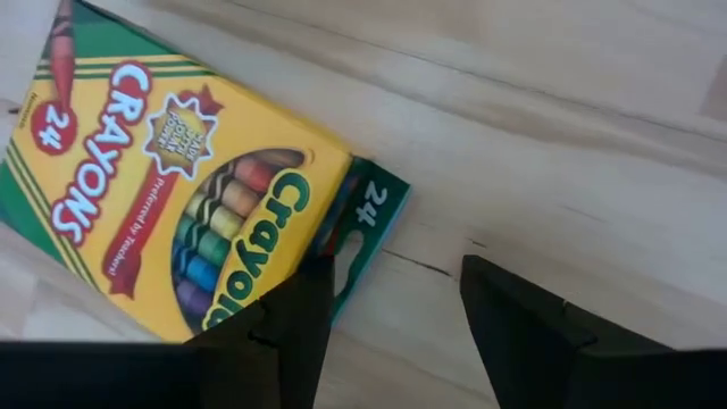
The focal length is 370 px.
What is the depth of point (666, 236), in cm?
9.7
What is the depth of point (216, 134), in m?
0.091
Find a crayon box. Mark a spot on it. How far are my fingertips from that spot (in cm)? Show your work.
Where the fingertips would meet: at (400, 269), depth: about 10.9 cm
Crayon box: at (177, 189), depth: about 9.4 cm
Ahead = object depth - fingertip depth = 9.4 - 10.9 = -1.5 cm
Right of the fingertips: about -5.8 cm
Down from the fingertips: about -2.3 cm
Total distance = sqrt(ahead^2 + right^2 + down^2) = sqrt((-1.5)^2 + (-5.8)^2 + (-2.3)^2) = 6.4 cm
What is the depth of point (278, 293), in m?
0.078
